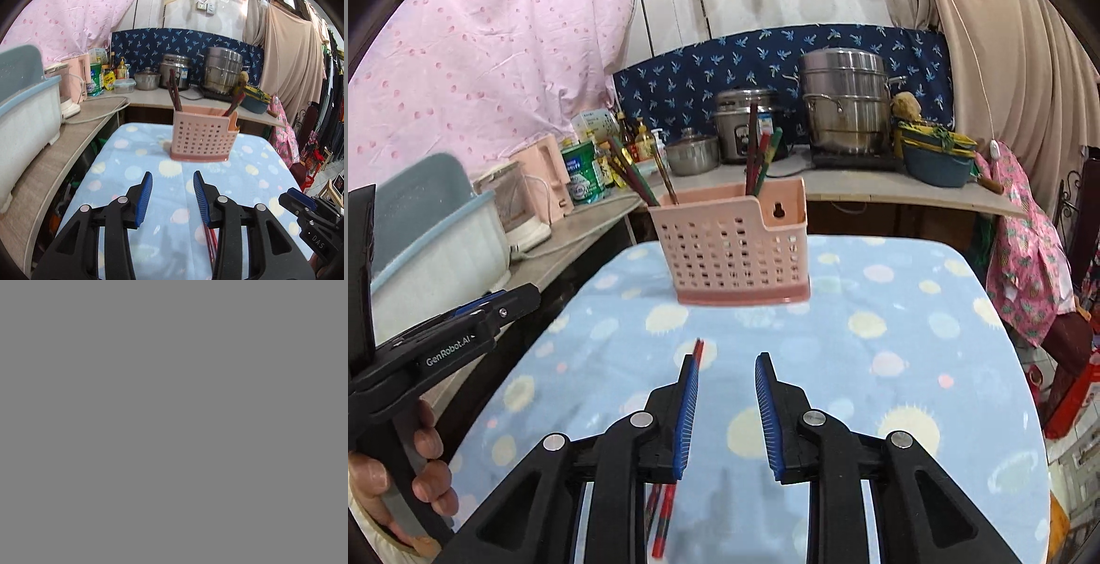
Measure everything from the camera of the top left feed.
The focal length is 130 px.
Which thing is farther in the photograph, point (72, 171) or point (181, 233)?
point (72, 171)

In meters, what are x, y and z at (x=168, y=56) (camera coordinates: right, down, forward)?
(-0.027, -0.569, 0.785)

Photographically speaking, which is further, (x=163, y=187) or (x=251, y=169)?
(x=251, y=169)

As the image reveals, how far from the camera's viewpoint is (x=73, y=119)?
1.280 ft

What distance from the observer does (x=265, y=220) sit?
51 millimetres

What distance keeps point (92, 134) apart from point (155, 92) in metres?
0.589

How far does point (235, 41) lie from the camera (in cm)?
86.2

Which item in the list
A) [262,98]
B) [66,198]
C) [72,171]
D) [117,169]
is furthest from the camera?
[262,98]

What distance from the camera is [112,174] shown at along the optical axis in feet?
0.997

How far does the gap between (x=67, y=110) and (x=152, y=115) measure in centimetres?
49.2

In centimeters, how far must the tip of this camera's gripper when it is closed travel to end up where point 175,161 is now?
23.9

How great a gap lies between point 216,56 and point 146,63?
65.4cm

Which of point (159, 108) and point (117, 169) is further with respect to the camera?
point (159, 108)

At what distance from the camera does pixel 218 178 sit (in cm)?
32.7

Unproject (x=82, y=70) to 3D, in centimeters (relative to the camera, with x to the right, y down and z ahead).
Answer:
(-42.7, -32.7, 46.0)

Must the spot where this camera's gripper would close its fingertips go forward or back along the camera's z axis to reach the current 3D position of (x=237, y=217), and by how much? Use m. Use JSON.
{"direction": "back", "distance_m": 0.072}

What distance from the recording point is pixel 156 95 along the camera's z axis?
774mm

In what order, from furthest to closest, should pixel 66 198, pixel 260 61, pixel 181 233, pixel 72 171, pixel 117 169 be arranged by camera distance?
pixel 260 61, pixel 72 171, pixel 66 198, pixel 117 169, pixel 181 233

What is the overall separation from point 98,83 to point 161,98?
1.340 feet

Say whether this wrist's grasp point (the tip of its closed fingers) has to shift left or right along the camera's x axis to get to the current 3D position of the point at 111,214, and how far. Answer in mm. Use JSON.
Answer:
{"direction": "left", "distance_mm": 34}

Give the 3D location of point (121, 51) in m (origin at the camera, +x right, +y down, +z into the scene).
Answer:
(-0.476, -0.814, 0.956)

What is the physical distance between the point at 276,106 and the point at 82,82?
4.626ft

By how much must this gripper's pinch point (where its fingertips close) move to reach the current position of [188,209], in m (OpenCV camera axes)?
(0.033, 0.113, 0.119)

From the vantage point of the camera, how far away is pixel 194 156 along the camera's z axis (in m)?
0.369

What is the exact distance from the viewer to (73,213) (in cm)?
19.2

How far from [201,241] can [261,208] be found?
19.5 cm

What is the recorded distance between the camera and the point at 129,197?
0.081m
